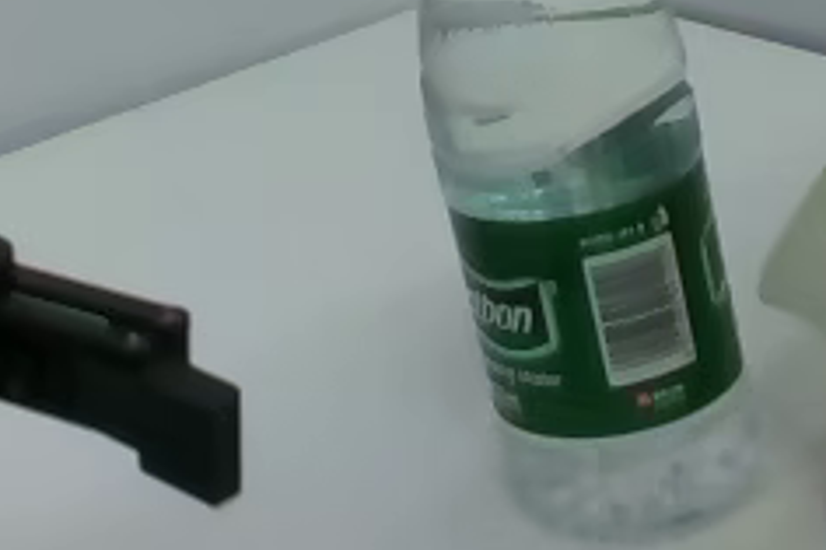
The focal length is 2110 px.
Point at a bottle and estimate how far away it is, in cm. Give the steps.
Position in the image: (593, 232)
Edges: (438, 173), (698, 115)
Span in the image = sqrt((698 - 438)^2 + (173 - 115)^2) = 266 px
True span: about 5.8 cm
Depth = focal length * true span / span in the image = 2110 * 5.8 / 266 = 46.0 cm
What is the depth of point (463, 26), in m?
0.455
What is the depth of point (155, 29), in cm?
91.0
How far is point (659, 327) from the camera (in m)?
0.461
